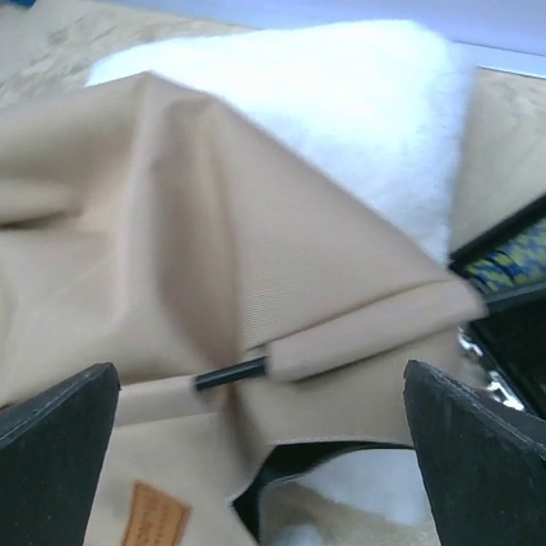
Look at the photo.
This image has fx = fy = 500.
Input: The gripper needs to line up with the tent @ (163, 217); what side-to-side move does that take? Answer in mm.
Output: left by 39 millimeters
Input: How much approach distance remains between the fingertips and the tent @ (163, 217)? Answer in mm.
Output: 78 millimeters
